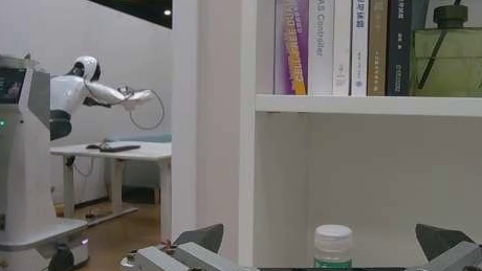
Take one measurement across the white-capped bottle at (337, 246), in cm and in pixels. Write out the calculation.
True size ~ 4.0 cm
Edge pixels: (313, 246), (352, 246)
Apparent size = 352 - 313 = 39 px
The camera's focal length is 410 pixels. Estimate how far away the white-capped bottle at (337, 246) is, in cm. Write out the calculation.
Depth = focal length * true size / apparent size = 410 * 4.0 / 39 = 42.1 cm
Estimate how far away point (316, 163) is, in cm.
68.2
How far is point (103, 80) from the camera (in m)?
4.127
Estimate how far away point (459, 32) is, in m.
0.494
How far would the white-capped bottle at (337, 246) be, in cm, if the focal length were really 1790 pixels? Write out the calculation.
Depth = focal length * true size / apparent size = 1790 * 4.0 / 39 = 183.6 cm
